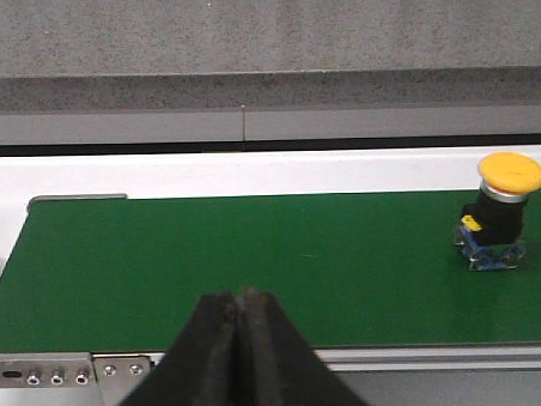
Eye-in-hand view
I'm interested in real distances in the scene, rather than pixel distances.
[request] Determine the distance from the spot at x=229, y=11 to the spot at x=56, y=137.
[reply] ~25.5 centimeters
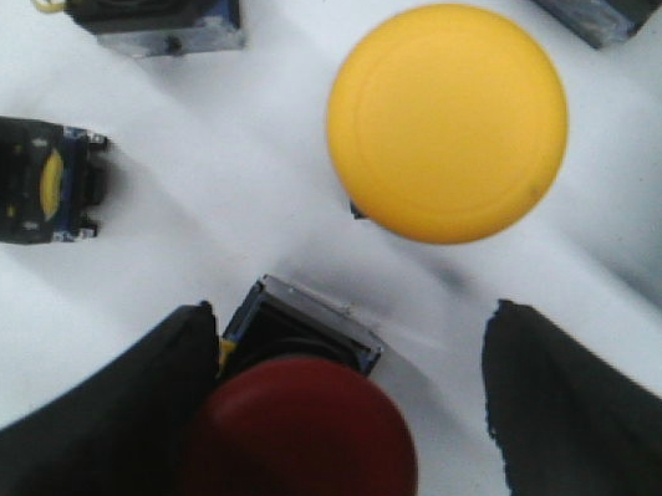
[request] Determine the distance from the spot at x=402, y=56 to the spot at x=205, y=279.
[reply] ~10.0 centimeters
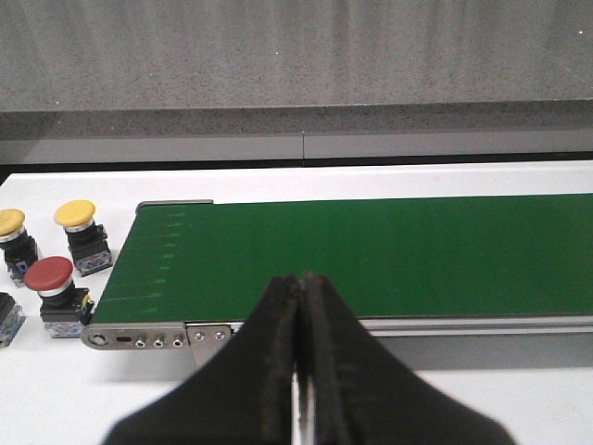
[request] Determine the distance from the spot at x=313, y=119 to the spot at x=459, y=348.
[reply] ~32.8 centimeters
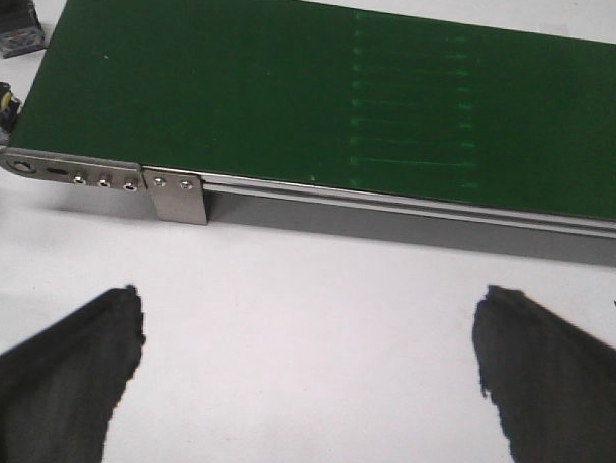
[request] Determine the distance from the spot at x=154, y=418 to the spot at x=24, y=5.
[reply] ~30.4 centimeters
